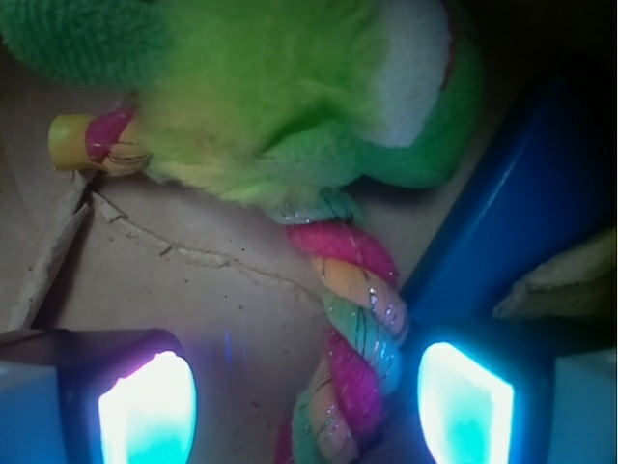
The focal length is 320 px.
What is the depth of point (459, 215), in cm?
7.2
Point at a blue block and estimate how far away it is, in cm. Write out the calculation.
Position in the image: (539, 192)
Endpoints: (467, 183), (567, 247)
Size in the image = √((567 - 467)² + (247 - 183)²) = 119 px
True size ≈ 2.6 cm
Depth = focal length · true size / size in the image = 320 · 2.6 / 119 = 7.0 cm
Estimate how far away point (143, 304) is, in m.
0.086
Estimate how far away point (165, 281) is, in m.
0.086
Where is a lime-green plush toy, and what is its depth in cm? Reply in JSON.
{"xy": [271, 101], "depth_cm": 4.0}
